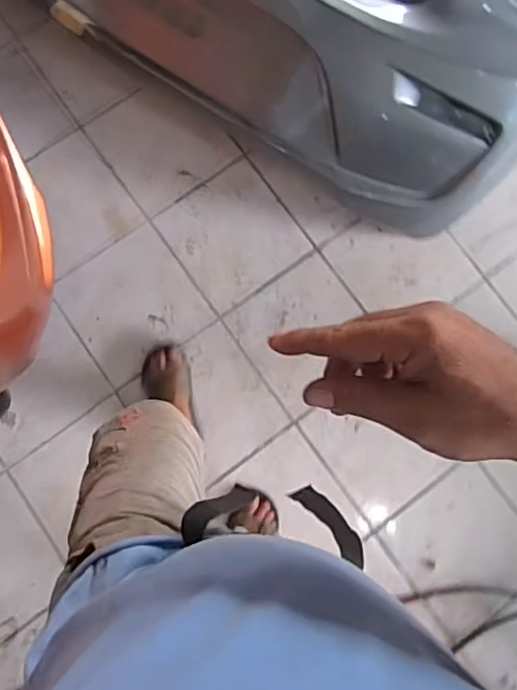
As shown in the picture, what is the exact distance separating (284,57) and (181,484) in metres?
0.86

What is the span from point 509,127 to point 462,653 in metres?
1.13

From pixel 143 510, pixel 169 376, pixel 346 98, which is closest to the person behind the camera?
pixel 143 510

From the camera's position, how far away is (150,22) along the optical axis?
46.62 inches

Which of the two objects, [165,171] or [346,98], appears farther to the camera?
[165,171]

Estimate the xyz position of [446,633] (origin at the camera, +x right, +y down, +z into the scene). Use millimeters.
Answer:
(387, 603, 1420)

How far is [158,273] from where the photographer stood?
140.2 centimetres

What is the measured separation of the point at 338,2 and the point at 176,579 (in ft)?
3.48

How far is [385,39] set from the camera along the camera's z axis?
1.09m

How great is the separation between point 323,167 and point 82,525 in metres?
0.88

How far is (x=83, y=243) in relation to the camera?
53.45 inches

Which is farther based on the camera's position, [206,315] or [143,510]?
[206,315]

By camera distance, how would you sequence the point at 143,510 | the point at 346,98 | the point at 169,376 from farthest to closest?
the point at 169,376 > the point at 346,98 > the point at 143,510

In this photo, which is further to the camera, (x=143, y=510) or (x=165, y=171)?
(x=165, y=171)

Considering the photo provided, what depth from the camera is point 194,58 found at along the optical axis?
118.4cm

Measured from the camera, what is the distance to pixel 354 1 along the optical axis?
1078 millimetres

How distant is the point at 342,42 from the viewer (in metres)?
1.11

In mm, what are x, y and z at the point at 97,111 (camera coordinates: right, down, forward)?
(-403, -582, 1399)

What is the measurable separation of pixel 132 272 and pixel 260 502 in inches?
23.46

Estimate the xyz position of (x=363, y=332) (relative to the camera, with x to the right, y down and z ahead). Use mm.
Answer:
(57, -10, 348)

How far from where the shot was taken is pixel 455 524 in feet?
4.69

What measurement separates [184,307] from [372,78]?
2.104ft

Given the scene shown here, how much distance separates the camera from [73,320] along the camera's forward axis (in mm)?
1356
